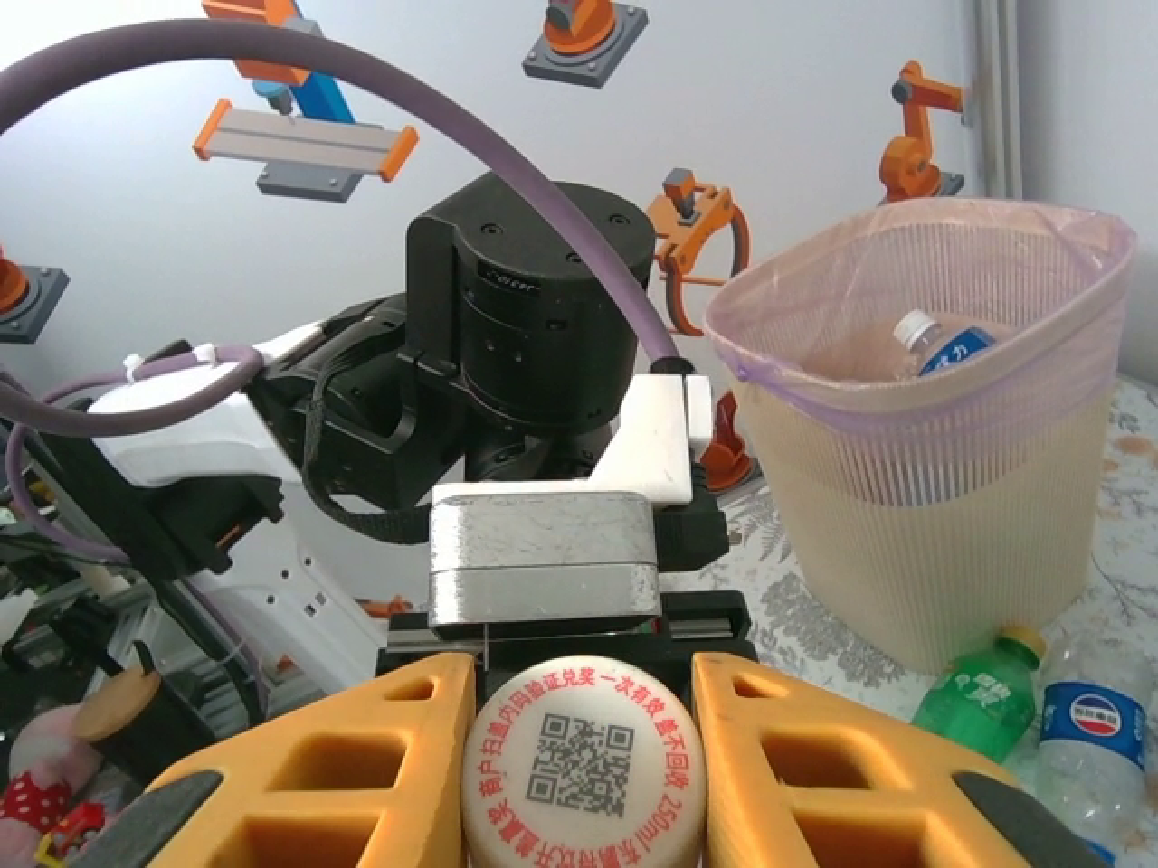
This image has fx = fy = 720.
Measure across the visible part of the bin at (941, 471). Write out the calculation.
Real size ≈ 36.9 cm
Edges: (884, 205), (1057, 614)
Size in pixels = √((1057 − 884)² + (614 − 205)²) = 444 px
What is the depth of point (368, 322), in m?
0.276
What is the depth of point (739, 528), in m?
0.794
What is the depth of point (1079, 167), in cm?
77.1
